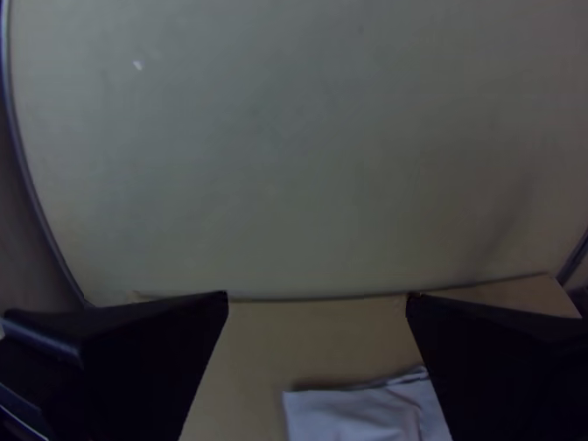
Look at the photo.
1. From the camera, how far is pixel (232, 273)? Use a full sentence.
Pixel (232, 273) appears at a camera distance of 598 millimetres.
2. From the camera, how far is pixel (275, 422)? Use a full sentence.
Pixel (275, 422) appears at a camera distance of 422 millimetres.
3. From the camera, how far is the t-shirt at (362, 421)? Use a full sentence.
The t-shirt at (362, 421) appears at a camera distance of 422 millimetres.
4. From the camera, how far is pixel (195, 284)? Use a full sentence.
Pixel (195, 284) appears at a camera distance of 608 millimetres.
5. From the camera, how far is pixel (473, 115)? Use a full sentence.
Pixel (473, 115) appears at a camera distance of 440 millimetres.
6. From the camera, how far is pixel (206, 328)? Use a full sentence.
Pixel (206, 328) appears at a camera distance of 88 millimetres.
